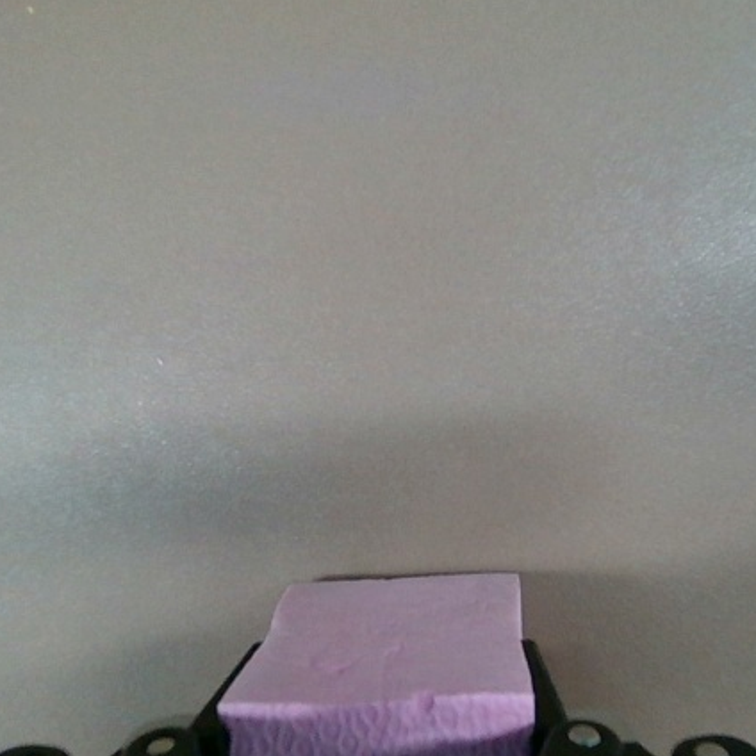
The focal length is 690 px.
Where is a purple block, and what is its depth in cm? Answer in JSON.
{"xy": [377, 717], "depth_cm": 12.2}
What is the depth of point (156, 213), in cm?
18.6
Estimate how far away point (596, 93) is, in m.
0.169
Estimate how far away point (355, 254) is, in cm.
18.0
